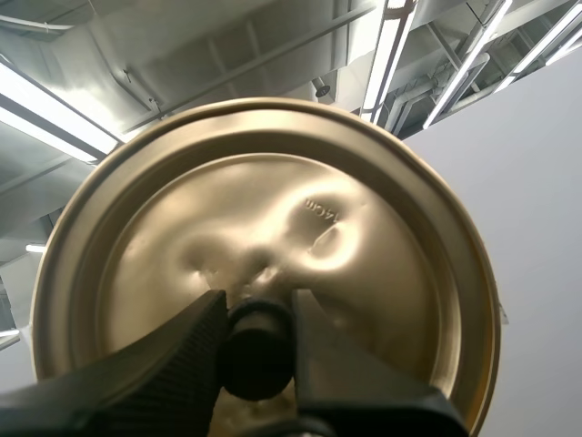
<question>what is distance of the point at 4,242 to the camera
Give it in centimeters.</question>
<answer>272.5</answer>
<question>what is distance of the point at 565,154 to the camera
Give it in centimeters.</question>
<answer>54.2</answer>
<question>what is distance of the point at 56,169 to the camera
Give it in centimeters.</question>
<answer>225.8</answer>
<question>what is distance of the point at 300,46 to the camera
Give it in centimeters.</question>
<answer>209.1</answer>
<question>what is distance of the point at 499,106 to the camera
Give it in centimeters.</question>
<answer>59.6</answer>
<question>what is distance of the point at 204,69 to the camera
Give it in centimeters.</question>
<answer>201.6</answer>
